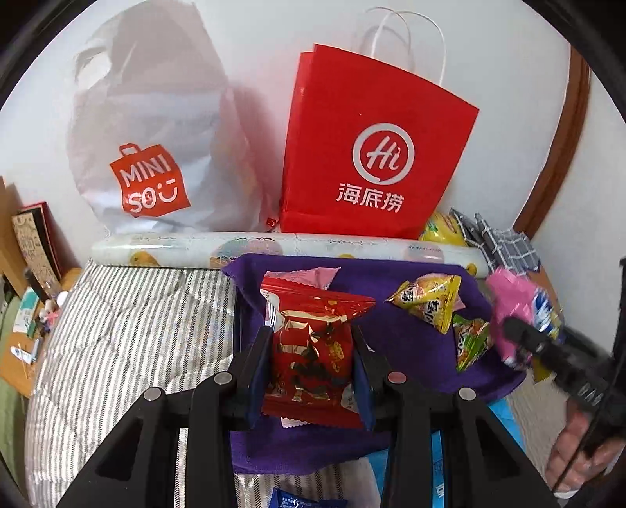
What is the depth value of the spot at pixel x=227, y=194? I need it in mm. Roughly 257 millimeters.
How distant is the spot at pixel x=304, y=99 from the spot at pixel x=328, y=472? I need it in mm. It comes to 353 millimeters.
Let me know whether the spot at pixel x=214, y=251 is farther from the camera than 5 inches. Yes.
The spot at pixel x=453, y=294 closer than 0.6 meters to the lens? Yes.
